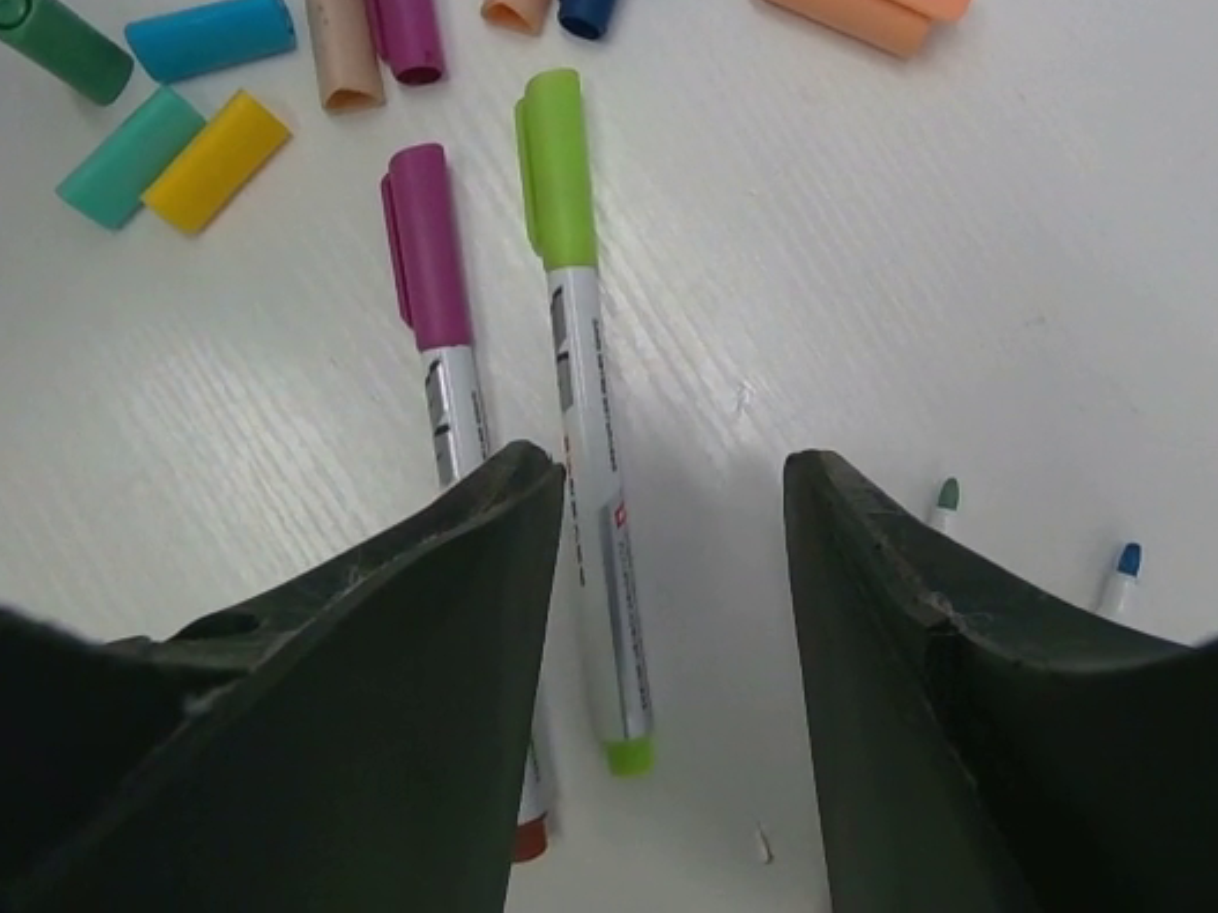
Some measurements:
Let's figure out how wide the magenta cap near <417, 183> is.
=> 0.5 inches
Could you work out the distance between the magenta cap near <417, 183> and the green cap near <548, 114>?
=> 1.2 inches
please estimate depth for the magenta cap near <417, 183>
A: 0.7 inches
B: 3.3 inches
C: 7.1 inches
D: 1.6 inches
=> C: 7.1 inches
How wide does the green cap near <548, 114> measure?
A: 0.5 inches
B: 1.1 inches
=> A: 0.5 inches
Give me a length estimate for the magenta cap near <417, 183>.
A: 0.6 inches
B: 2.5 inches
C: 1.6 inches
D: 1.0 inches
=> C: 1.6 inches
